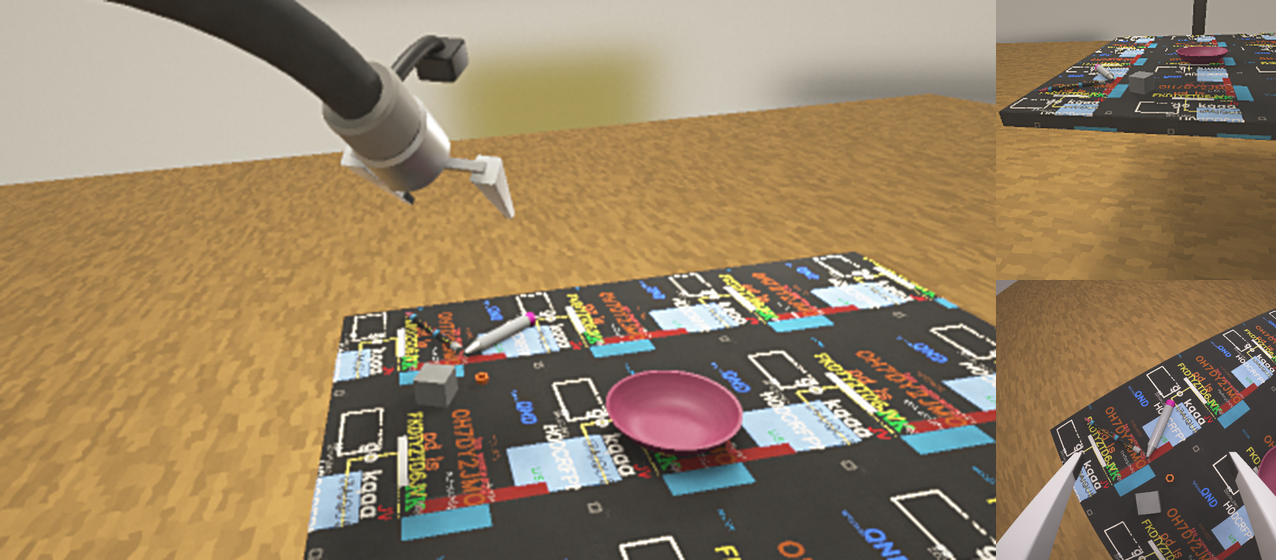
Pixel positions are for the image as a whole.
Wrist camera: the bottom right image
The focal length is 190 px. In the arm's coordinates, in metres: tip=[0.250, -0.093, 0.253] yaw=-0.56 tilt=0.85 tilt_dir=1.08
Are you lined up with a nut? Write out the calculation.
Nut: pixel (1171, 475)
Spot straight below the gripper: (1164, 475)
Offset right in the image ≈ 0.014 m
Offset up in the image ≈ -0.001 m
Image right, in the arm's axes = (cos(yaw), sin(yaw)) = (cos(-0.56), sin(-0.56)) = (0.847, -0.531)
Image up, in the arm's axes = (-sin(yaw), cos(yaw)) = (0.531, 0.847)
Move = offset right * image right + offset up * image up = 0.014 * (0.847, -0.531) + (-0.001) * (0.531, 0.847) = (0.011, -0.008) m
Target = tip + move = (0.250, -0.093) + (0.011, -0.008) = (0.261, -0.101) m
Distance to move = sqrt(0.011^2 + (-0.008)^2) = 0.014 m
Lined up (within 0.02 m)? 0.014 < 0.02, so yes
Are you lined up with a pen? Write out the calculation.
Pen: pixel (1113, 436)
Spot straight below the gripper: (1164, 475)
Offset right in the image ≈ -0.089 m
Offset up in the image ≈ 0.069 m
Image right, in the arm's axes = (cos(yaw), sin(yaw)) = (cos(-0.56), sin(-0.56)) = (0.847, -0.531)
Image up, in the arm's axes = (-sin(yaw), cos(yaw)) = (0.531, 0.847)
Move = offset right * image right + offset up * image up = -0.089 * (0.847, -0.531) + 0.069 * (0.531, 0.847) = (-0.039, 0.106) m
Target = tip + move = (0.250, -0.093) + (-0.039, 0.106) = (0.211, 0.013) m
Distance to move = sqrt((-0.039)^2 + 0.106^2) = 0.113 m
Lined up (within 0.02 m)? 0.113 >= 0.02, so no
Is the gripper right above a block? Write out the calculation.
Block: pixel (1148, 503)
Spot straight below the gripper: (1164, 475)
Offset right in the image ≈ -0.023 m
Offset up in the image ≈ -0.045 m
Image right, in the arm's axes = (cos(yaw), sin(yaw)) = (cos(-0.56), sin(-0.56)) = (0.847, -0.531)
Image up, in the arm's axes = (-sin(yaw), cos(yaw)) = (0.531, 0.847)
Move = offset right * image right + offset up * image up = -0.023 * (0.847, -0.531) + (-0.045) * (0.531, 0.847) = (-0.043, -0.026) m
Target = tip + move = (0.250, -0.093) + (-0.043, -0.026) = (0.207, -0.119) m
Distance to move = sqrt((-0.043)^2 + (-0.026)^2) = 0.050 m
Lined up (within 0.02 m)? 0.050 >= 0.02, so no
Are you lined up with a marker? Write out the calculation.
Marker: pixel (1159, 427)
Spot straight below the gripper: (1164, 475)
Offset right in the image ≈ -0.005 m
Offset up in the image ≈ 0.082 m
Image right, in the arm's axes = (cos(yaw), sin(yaw)) = (cos(-0.56), sin(-0.56)) = (0.847, -0.531)
Image up, in the arm's axes = (-sin(yaw), cos(yaw)) = (0.531, 0.847)
Move = offset right * image right + offset up * image up = -0.005 * (0.847, -0.531) + 0.082 * (0.531, 0.847) = (0.039, 0.072) m
Target = tip + move = (0.250, -0.093) + (0.039, 0.072) = (0.289, -0.021) m
Distance to move = sqrt(0.039^2 + 0.072^2) = 0.082 m
Lined up (within 0.02 m)? 0.082 >= 0.02, so no
